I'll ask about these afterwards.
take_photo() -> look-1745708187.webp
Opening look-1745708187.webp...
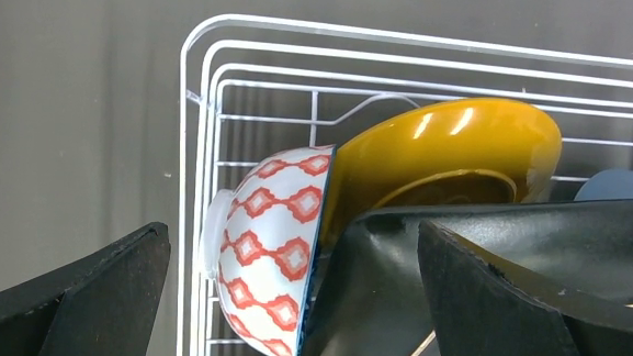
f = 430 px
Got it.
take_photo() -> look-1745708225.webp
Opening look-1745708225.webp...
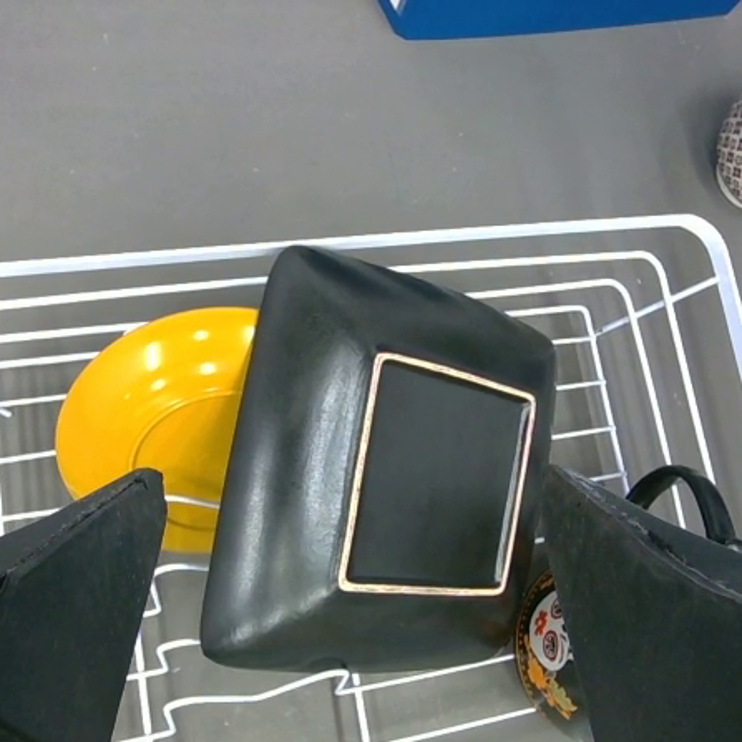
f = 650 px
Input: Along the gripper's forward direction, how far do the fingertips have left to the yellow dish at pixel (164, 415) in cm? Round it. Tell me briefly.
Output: About 9 cm along the axis.
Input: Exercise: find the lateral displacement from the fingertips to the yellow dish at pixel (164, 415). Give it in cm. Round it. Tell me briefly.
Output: About 8 cm left.
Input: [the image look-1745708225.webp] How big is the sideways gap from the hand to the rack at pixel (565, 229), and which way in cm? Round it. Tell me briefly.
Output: About 11 cm right.
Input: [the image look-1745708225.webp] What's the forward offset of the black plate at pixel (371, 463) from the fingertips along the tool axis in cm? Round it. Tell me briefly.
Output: 8 cm along the approach axis.
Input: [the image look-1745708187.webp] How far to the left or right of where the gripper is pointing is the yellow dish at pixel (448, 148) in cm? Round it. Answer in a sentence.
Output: I'd say 7 cm right.
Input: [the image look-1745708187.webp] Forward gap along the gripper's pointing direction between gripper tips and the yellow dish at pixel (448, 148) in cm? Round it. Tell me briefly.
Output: 6 cm more.
